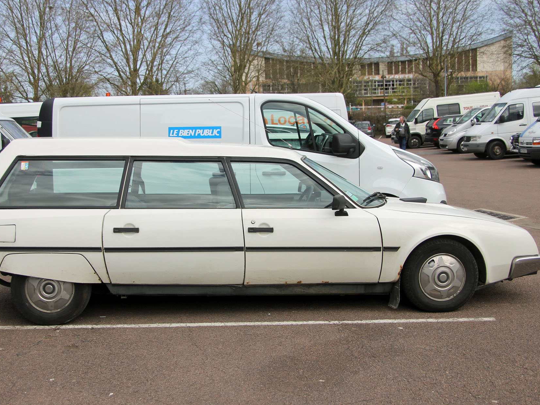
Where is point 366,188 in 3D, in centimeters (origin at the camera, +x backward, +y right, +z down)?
(-745, 138, -20)

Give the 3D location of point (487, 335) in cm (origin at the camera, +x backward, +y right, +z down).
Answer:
(-406, 167, 102)

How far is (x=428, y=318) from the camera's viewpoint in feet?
14.5

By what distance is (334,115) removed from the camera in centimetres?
773

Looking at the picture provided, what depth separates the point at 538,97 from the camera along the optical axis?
20.4 m

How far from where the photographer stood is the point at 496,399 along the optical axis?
311cm

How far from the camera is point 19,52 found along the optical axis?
29177mm

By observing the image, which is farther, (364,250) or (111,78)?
(111,78)

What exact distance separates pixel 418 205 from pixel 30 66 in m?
30.0

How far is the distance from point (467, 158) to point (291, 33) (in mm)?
23202

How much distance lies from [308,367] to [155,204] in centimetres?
182

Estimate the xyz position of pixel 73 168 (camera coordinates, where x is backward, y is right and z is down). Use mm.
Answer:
(-4364, -1671, -293)

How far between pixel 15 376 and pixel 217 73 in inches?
1391

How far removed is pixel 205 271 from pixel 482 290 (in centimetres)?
281

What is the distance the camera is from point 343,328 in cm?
423

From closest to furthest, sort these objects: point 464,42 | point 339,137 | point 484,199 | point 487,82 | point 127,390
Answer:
point 127,390 → point 339,137 → point 484,199 → point 464,42 → point 487,82

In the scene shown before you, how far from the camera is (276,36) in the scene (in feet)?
126

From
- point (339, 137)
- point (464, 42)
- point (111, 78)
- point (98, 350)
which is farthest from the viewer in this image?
point (464, 42)

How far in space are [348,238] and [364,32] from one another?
3998 centimetres

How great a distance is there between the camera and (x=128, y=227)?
13.8 feet

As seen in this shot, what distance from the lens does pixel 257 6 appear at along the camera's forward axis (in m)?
36.1

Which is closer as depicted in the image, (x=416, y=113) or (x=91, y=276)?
(x=91, y=276)

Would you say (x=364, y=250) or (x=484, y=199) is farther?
(x=484, y=199)
